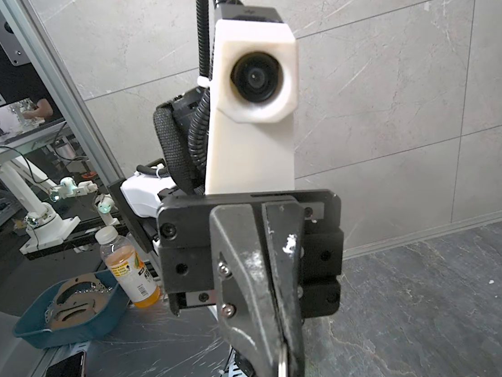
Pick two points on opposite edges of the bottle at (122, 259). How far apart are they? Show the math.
True span ~ 19.9 cm
Edges: (101, 228), (152, 304)
Span in the image = sqrt((152 - 101)**2 + (304 - 228)**2) = 92 px
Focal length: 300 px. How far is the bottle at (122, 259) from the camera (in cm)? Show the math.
Distance from the camera = focal length * true span / span in the image = 300 * 19.9 / 92 = 64.9 cm
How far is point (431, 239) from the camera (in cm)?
69.7
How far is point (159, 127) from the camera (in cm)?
20.7
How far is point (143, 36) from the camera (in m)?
0.520
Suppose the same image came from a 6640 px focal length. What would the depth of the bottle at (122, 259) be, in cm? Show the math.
Distance from the camera = focal length * true span / span in the image = 6640 * 19.9 / 92 = 1436.3 cm
